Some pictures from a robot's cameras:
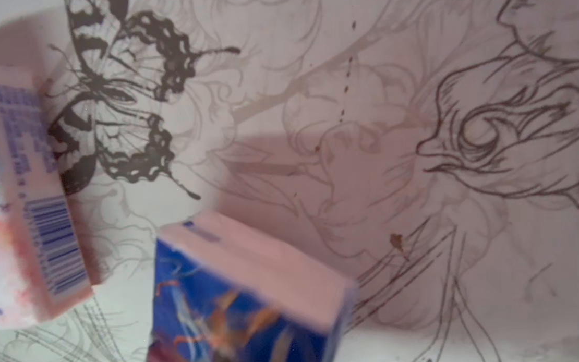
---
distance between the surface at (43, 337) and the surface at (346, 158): 13.3 centimeters
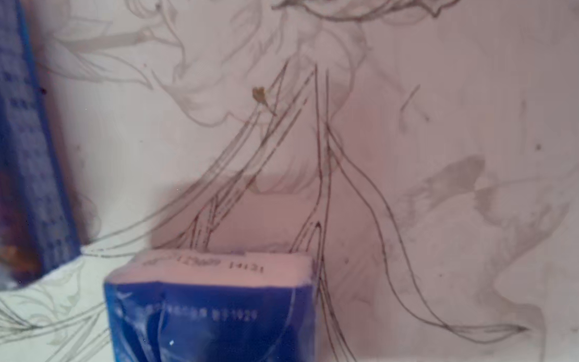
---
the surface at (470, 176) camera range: 10.0 centimeters
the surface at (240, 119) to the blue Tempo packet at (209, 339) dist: 5.5 centimeters
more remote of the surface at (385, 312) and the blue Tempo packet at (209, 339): The surface at (385, 312)
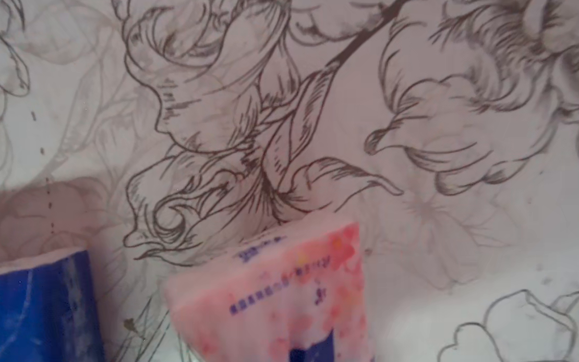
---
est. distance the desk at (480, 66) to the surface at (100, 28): 12.5 centimeters
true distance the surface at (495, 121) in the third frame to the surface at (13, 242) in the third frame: 16.5 centimeters
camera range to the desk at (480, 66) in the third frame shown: 12.5 centimeters
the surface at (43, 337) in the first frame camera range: 12.9 centimeters
